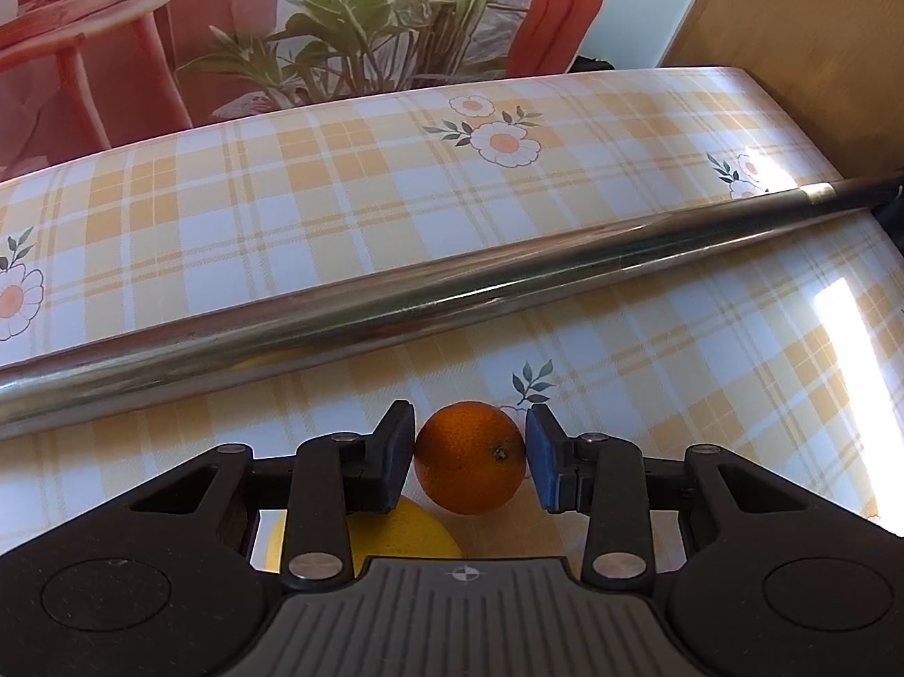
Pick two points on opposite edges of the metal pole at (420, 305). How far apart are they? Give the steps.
Real size ≈ 2.5 cm
Opposite edges: (411, 266), (428, 334)
Size in pixels = √((428 − 411)² + (334 − 266)²) = 70 px
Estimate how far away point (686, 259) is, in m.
0.227
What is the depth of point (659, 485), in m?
0.088
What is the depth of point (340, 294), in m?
0.165
